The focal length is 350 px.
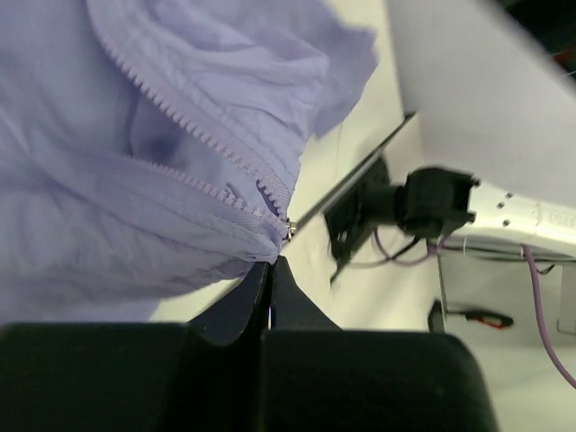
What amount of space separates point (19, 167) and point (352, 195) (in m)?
0.395

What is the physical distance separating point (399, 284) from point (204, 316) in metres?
0.672

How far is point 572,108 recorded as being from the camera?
0.554 meters

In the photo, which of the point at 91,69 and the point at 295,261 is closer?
the point at 91,69

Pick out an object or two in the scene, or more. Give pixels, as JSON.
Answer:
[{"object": "small metal slider", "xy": [286, 231]}]

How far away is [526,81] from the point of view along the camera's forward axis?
0.565 m

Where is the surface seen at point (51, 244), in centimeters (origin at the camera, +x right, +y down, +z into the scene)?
(-13.1, 1.4, 19.4)

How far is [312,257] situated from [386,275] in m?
0.262

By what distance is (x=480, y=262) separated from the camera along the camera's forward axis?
2.960ft

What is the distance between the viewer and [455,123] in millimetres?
663

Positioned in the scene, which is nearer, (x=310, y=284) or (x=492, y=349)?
(x=310, y=284)

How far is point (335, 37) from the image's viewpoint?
36.8cm

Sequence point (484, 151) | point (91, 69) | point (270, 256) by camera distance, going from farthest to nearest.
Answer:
point (484, 151) → point (91, 69) → point (270, 256)

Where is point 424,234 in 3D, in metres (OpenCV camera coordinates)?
(0.177, 0.021, 0.451)

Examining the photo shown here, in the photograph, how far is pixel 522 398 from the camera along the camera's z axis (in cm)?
106.5

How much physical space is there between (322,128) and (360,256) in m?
0.224

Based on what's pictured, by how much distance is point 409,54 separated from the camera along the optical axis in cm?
63.7

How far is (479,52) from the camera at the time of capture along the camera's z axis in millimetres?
579
